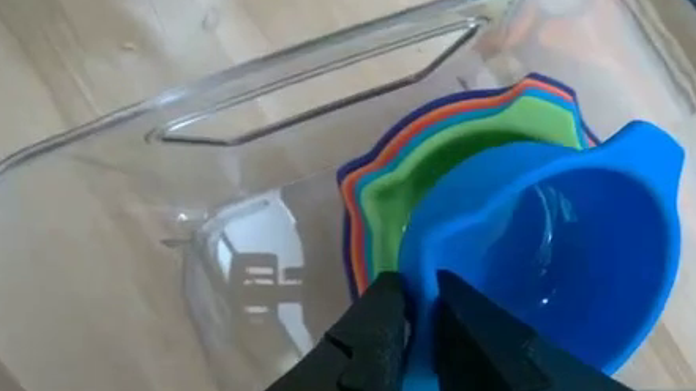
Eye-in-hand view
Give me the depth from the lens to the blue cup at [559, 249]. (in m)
about 0.127m

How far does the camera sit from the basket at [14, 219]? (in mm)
about 200mm

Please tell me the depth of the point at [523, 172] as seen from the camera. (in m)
about 0.098m

